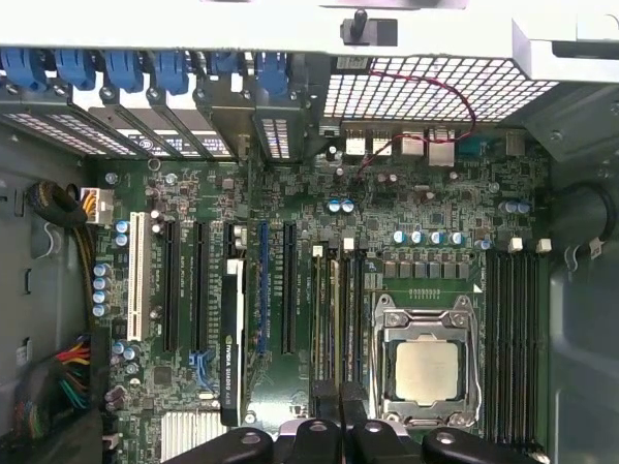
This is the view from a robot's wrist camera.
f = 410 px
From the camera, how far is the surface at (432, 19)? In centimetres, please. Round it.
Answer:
14
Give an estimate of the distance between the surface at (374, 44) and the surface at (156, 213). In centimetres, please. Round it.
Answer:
19
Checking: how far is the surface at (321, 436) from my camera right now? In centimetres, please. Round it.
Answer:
11
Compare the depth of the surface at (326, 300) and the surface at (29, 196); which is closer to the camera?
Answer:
surface at (29, 196)
